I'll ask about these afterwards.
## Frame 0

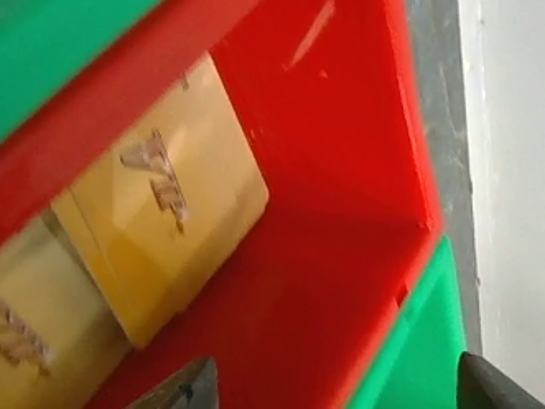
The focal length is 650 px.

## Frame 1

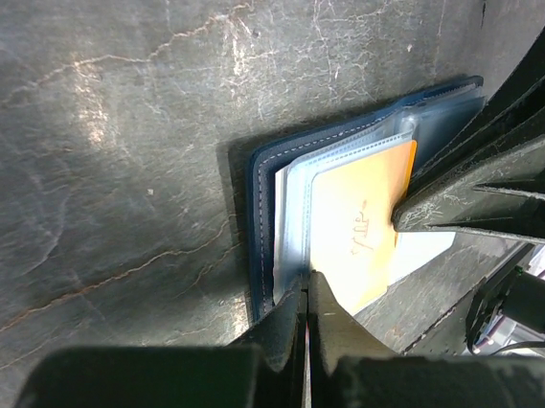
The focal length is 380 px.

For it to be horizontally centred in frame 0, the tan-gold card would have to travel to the right.
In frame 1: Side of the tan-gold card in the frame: right.
